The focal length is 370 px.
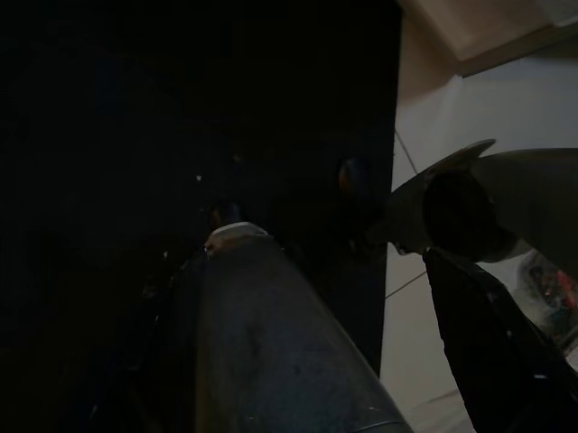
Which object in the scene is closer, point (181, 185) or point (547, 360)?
point (547, 360)

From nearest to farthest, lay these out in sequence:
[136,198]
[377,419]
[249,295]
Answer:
[377,419] → [249,295] → [136,198]

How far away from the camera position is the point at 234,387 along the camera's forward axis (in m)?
0.105

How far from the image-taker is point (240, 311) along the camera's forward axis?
13.4 cm

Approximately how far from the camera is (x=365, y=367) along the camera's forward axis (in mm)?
117

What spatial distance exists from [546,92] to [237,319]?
0.930 m

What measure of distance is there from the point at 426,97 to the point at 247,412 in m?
0.708

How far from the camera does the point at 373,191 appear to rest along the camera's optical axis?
66.6 centimetres

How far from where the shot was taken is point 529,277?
0.779 metres

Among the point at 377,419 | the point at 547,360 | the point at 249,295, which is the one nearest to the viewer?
the point at 547,360

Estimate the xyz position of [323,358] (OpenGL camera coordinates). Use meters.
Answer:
(0.010, -0.044, -0.113)

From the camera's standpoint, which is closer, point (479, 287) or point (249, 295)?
point (479, 287)

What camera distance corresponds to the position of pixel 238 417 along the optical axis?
97 mm

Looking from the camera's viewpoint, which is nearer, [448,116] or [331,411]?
[331,411]

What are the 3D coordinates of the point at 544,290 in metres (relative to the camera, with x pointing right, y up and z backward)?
(0.537, -0.161, -0.780)

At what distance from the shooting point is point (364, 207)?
0.633m

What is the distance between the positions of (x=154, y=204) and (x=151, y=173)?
4.8 centimetres

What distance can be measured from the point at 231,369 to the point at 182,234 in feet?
1.645

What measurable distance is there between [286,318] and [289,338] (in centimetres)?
1.1

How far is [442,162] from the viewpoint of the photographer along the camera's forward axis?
360 mm

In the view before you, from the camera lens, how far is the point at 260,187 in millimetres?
618

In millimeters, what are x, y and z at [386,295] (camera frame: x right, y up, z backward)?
(181, -153, -702)

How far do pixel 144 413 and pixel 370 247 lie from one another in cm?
62.1
